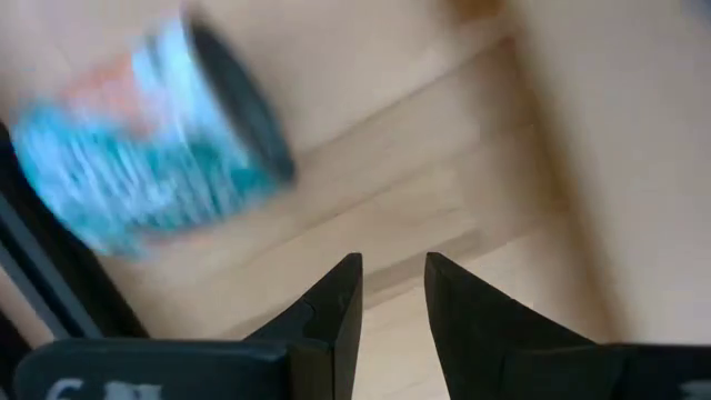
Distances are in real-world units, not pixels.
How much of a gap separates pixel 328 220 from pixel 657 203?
149 millimetres

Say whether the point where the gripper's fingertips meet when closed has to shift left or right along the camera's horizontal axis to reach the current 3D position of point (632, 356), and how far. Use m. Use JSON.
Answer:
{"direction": "right", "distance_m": 0.017}

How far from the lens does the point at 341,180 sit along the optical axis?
162 mm

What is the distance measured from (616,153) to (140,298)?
0.756ft

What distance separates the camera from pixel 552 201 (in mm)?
164

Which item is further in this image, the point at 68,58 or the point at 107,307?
the point at 107,307

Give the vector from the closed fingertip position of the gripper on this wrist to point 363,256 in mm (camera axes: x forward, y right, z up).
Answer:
(59, -8, -6)

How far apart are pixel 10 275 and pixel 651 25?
0.993ft

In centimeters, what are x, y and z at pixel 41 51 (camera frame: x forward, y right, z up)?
(15.0, -13.4, 6.4)

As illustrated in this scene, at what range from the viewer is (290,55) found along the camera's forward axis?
0.15m

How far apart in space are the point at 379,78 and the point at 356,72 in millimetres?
10

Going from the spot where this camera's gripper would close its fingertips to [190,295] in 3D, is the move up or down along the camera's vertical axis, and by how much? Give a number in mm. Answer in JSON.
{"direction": "down", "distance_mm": 25}

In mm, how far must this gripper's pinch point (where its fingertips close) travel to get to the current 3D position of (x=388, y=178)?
60

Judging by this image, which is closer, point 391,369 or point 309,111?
point 309,111

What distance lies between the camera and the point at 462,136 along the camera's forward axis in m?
0.16

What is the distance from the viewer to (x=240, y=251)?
0.17 m

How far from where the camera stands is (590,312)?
0.575ft

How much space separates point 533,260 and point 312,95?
0.418ft

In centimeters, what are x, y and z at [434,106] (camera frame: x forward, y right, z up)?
(15.5, 3.3, 4.2)

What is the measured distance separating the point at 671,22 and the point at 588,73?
1.44 inches

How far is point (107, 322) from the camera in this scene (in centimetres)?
17.0

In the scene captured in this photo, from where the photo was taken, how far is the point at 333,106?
15.5cm

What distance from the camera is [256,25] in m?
0.15

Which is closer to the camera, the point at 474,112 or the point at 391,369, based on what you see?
the point at 474,112

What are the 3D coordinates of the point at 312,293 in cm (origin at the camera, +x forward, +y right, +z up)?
(7.7, -1.0, -1.9)
